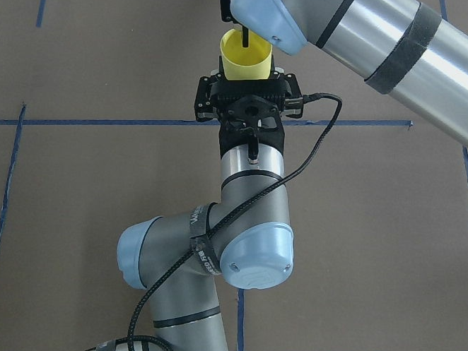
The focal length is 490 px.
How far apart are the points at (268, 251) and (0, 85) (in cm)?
70.5
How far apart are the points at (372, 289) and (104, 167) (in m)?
0.50
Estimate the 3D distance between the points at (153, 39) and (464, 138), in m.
0.70
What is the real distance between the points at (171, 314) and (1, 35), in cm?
73.5
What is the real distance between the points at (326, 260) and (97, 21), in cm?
63.8
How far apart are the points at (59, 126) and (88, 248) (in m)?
0.23
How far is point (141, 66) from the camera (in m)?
0.94
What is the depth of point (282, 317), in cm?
77.7
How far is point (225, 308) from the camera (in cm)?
78.2
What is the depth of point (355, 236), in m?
0.82
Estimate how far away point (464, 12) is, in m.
0.99
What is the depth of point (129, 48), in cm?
94.9
